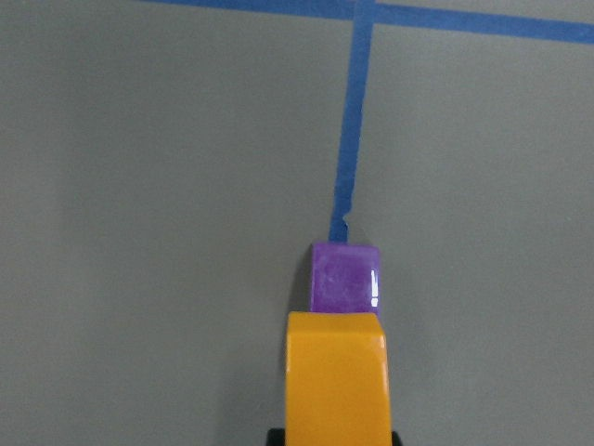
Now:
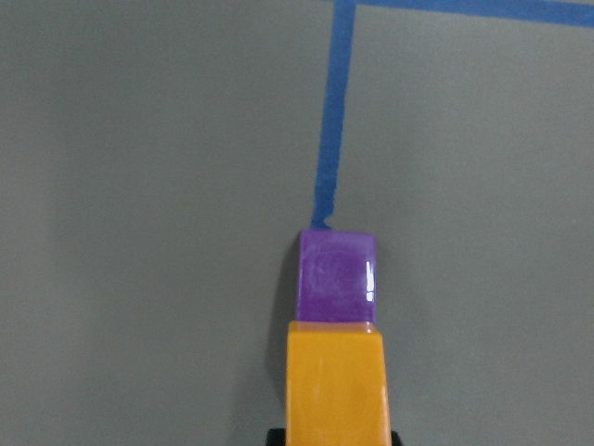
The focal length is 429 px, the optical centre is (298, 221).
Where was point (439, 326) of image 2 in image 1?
[446, 313]
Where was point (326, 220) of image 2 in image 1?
[344, 217]
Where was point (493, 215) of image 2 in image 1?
[495, 213]
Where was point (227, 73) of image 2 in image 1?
[257, 85]
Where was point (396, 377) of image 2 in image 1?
[407, 359]
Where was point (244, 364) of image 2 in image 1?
[270, 346]
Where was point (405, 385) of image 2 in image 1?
[415, 366]
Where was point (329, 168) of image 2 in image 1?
[347, 170]
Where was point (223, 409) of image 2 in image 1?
[251, 386]
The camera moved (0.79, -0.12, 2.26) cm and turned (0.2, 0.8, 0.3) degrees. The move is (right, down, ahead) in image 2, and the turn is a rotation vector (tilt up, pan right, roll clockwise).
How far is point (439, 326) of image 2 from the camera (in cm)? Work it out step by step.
Match in image 1: (446, 313)
Lens distortion: small
Corrected for the turn = (446, 313) rotated by (-0.2, -0.8, -0.3) degrees = (440, 313)
Disparity in y = 313 - 326 = -13 px
Pixels from centre = 313 - 221 = 92 px
Depth = (focal length * move down - pixels from centre * move ahead) / disparity = (429 * (-0.12) - 92 * 2.26) / (-13) = (-51.48 - 207.92) / (-13) = -259.4 / (-13) = 20.0 cm
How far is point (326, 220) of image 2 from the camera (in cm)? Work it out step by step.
Match in image 1: (344, 217)
Lens distortion: small
Corrected for the turn = (344, 217) rotated by (-0.2, -0.8, -0.3) degrees = (338, 218)
Disparity in x = 338 - 326 = 12 px
Pixels from centre = 338 - 298 = 40 px
Depth = (focal length * move right - pixels from centre * move ahead) / disparity = (429 * 0.79 - 40 * 2.26) / 12 = (338.91 - 90.4) / 12 = 248.51 / 12 = 20.7 cm
